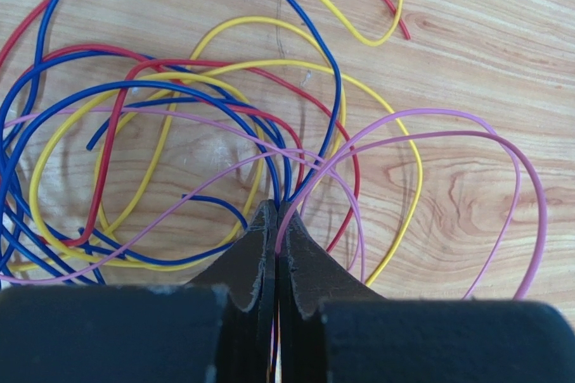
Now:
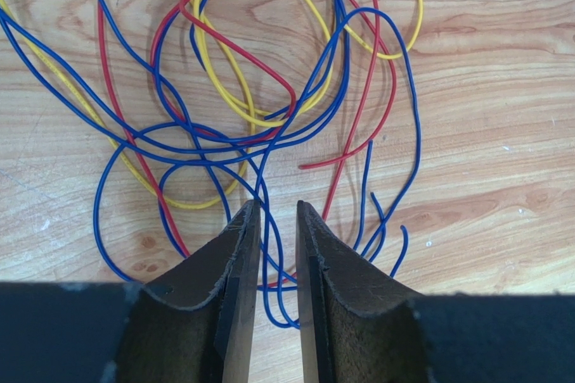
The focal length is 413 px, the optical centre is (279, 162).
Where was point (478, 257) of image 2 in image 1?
out of view
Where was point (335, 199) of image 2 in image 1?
hidden
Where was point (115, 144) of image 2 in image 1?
hidden
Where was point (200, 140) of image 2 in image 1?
hidden
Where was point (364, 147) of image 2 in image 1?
hidden
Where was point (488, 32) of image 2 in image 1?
[571, 205]
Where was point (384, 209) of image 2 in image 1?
hidden
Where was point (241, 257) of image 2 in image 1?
on the gripper
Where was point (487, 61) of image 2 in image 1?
[564, 231]
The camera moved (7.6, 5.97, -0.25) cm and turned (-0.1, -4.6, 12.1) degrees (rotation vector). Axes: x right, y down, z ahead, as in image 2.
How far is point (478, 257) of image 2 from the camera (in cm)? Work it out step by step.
In image 1: out of view, so can't triangulate
Depth ≈ 23.7 cm
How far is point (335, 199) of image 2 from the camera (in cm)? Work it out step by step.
In image 1: hidden, so can't triangulate
Depth ≈ 20.3 cm
